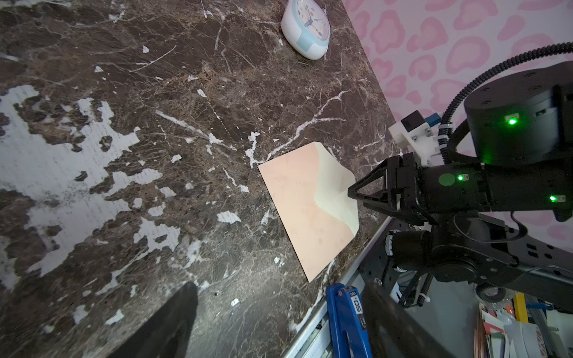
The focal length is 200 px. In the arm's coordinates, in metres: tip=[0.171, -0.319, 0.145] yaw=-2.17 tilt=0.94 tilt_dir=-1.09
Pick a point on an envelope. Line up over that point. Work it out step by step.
Envelope: at (297, 201)
Where the gripper would land: (202, 271)
Gap right in the image ≈ 0.119 m
Gap up in the image ≈ 0.080 m
Image right, in the arm's axes = (cos(yaw), sin(yaw)) = (cos(-2.17), sin(-2.17)) = (-0.564, -0.826)
Image up, in the arm's axes = (-sin(yaw), cos(yaw)) = (0.826, -0.564)
Move = gap right × image right + gap up × image up = 0.119 × (-0.564, -0.826) + 0.080 × (0.826, -0.564) = (-0.001, -0.143) m
Target = tip + move = (0.171, -0.319) + (-0.001, -0.143) = (0.170, -0.462) m
Length of the move = √((-0.001)² + (-0.143)²) = 0.143 m
Lined up already (within 0.02 m)? 0.143 ≥ 0.02, so no
